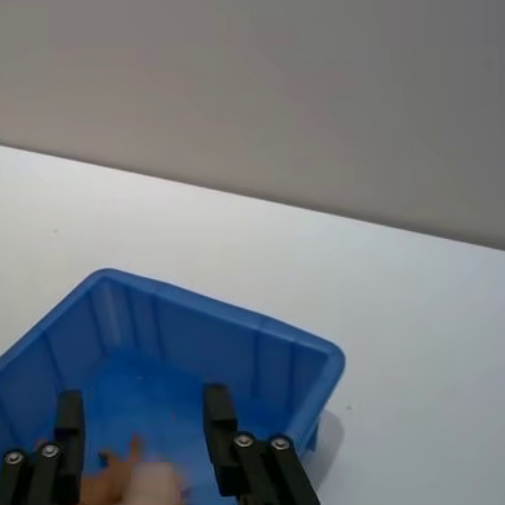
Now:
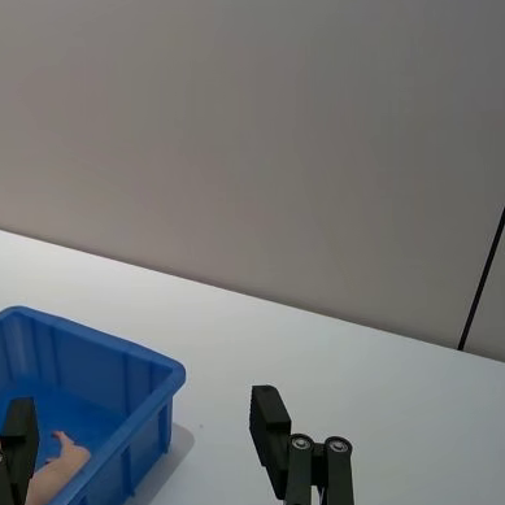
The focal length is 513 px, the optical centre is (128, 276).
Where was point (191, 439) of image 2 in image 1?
[340, 428]
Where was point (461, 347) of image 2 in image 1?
out of view
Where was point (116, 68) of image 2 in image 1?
out of view
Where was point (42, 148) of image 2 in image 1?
[104, 56]
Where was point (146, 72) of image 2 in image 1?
out of view
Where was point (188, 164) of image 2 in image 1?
[301, 60]
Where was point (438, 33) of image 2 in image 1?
out of view
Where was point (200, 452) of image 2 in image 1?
[356, 446]
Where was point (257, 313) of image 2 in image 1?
[393, 247]
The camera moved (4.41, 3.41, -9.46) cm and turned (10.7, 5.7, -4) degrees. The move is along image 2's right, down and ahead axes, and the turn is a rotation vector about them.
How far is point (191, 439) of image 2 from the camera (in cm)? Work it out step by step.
In image 1: (340, 428)
Lens distortion: small
Without the rotation = (340, 428) rotated by (-10.7, -5.7, 4) degrees = (282, 546)
Disparity in y = 546 - 439 = 107 px
Pixels from centre = 546 - 276 = 270 px
Depth = (focal length * move down - pixels from centre * move ahead) / disparity = (513 * 3.41 - 270 * (-9.46)) / 107 = (1749.33 - (-2554.2)) / 107 = 4303.53 / 107 = 40.2 cm
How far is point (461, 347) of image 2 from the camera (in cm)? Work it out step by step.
In image 1: out of view, so can't triangulate
Depth: about 48.7 cm
